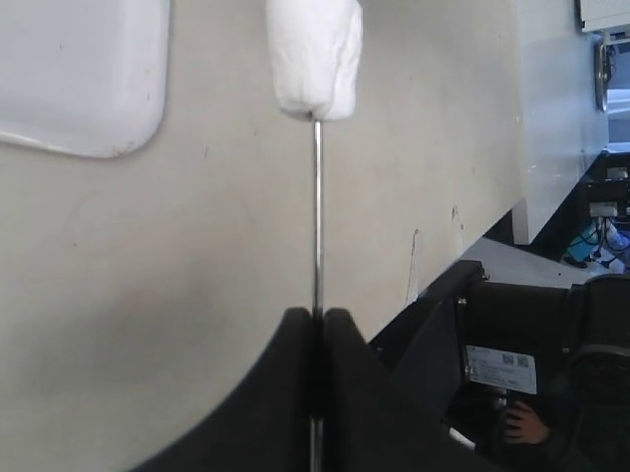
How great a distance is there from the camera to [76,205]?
18.9 cm

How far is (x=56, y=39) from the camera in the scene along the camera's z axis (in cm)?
18.2

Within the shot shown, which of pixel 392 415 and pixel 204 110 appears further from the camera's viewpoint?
pixel 204 110

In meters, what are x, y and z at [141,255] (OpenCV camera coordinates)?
(-0.075, 0.008, 0.212)

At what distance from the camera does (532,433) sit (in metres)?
0.493

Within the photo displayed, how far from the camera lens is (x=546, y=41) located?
3.191ft

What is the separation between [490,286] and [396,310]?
120 mm

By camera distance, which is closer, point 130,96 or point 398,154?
point 130,96

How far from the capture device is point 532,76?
2.844 feet

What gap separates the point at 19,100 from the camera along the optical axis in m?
0.171

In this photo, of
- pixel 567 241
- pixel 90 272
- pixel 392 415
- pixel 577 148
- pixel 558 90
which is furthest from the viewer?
pixel 567 241

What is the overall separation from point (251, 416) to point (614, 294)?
1.435 ft

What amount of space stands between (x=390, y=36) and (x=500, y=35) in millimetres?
375

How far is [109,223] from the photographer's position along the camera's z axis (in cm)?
20.0

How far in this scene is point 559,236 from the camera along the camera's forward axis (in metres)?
1.474

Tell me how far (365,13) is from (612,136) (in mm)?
2062

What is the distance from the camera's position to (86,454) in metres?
0.193

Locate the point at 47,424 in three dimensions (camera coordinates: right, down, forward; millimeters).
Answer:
(-96, 68, 181)

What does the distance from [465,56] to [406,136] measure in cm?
20.8

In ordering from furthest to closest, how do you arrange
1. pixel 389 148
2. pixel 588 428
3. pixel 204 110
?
pixel 588 428 → pixel 389 148 → pixel 204 110

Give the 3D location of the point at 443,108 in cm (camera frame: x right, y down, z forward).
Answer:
(13.5, -13.5, 51.4)

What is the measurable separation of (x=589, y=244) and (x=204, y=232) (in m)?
1.498

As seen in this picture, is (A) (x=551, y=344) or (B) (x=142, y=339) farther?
(A) (x=551, y=344)
